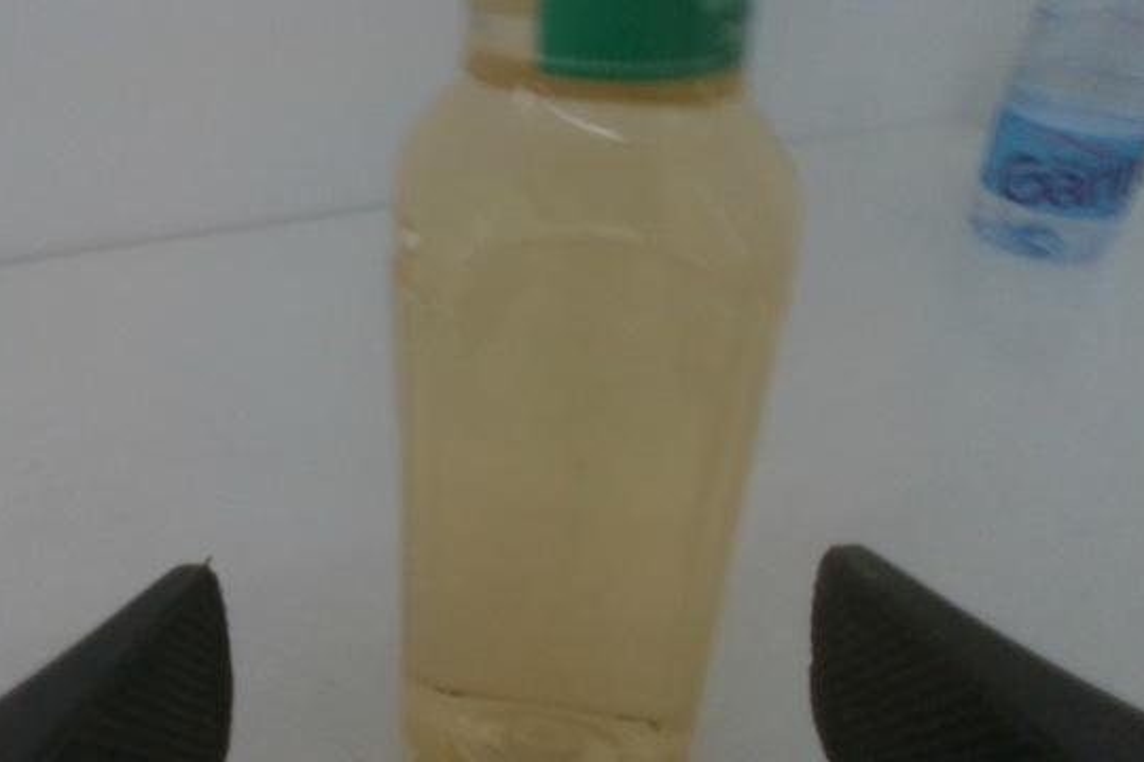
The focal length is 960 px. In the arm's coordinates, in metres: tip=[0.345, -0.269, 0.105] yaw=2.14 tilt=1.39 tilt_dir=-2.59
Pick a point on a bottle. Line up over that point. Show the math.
Bottle: at (1077, 123)
Going straight down, the gripper lands: below the picture
Offset right in the picture ≈ 0.252 m
Offset up in the picture ≈ 0.316 m
Picture right, in the arm's axes = (cos(yaw), sin(yaw)) = (cos(2.14), sin(2.14)) = (-0.539, 0.842)
Picture up, in the arm's axes = (-sin(yaw), cos(yaw)) = (-0.842, -0.539)
Move = offset right × picture right + offset up × picture up = 0.252 × (-0.539, 0.842) + 0.316 × (-0.842, -0.539) = (-0.402, 0.042) m
Target = tip + move = (0.345, -0.269) + (-0.402, 0.042) = (-0.057, -0.227) m
Distance to move = √((-0.402)² + 0.042²) = 0.404 m
Lined up already (within 0.02 m)? 0.404 ≥ 0.02, so no
